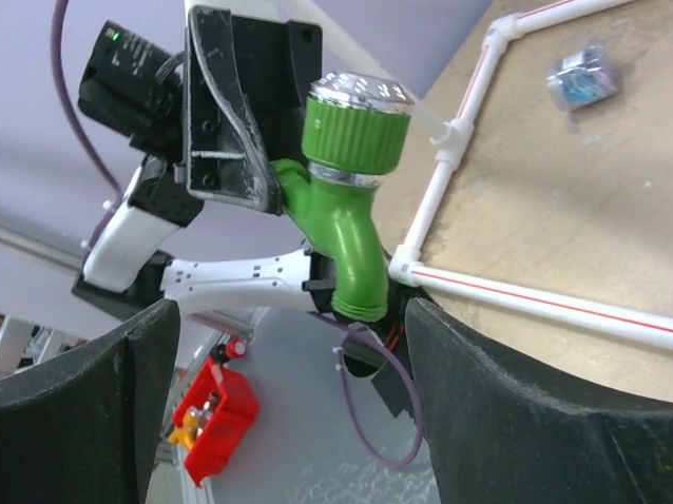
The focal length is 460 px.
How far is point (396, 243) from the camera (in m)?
0.675
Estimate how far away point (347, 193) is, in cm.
16.7
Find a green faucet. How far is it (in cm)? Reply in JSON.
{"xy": [359, 104], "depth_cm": 15.0}
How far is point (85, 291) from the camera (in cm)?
53.5
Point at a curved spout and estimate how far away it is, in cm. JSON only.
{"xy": [327, 206], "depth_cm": 17.2}
